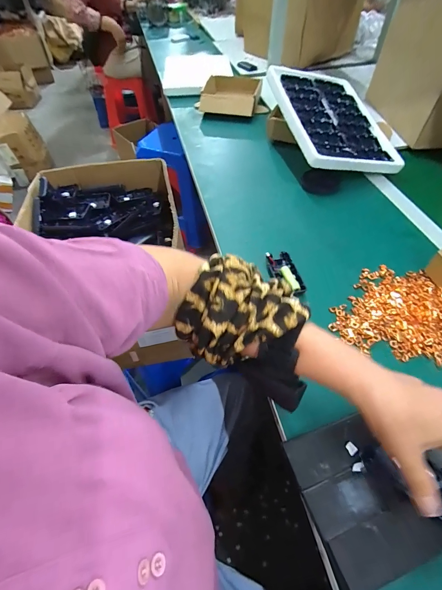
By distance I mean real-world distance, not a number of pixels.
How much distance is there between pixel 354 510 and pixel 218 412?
34.6 cm

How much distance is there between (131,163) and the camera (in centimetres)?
62.6

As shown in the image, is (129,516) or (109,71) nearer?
(129,516)

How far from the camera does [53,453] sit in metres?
0.165

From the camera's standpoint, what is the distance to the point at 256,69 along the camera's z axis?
1.117 m

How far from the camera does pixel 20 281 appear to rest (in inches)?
6.99

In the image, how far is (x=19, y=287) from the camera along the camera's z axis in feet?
0.582

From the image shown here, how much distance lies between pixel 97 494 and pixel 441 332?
1.563 ft

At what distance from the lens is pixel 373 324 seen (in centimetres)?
43.9

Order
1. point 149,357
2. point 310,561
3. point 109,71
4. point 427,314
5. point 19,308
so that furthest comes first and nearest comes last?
point 109,71, point 310,561, point 149,357, point 427,314, point 19,308

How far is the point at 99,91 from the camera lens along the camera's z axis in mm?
2144

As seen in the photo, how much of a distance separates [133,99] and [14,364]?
249.2cm

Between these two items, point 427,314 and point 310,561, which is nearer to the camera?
point 427,314

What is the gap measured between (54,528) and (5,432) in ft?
0.190

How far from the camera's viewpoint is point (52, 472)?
161 mm

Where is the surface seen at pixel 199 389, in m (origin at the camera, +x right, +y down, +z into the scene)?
(-0.046, 0.205, 0.628)

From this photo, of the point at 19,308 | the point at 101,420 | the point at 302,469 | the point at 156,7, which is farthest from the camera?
the point at 156,7

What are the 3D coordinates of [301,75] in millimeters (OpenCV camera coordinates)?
(206, -561, 740)

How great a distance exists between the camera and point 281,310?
0.267 meters

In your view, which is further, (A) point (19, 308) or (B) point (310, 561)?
(B) point (310, 561)

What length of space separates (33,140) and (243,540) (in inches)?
81.97

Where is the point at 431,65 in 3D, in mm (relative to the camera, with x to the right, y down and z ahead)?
(532, -578, 731)

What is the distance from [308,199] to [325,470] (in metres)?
0.526
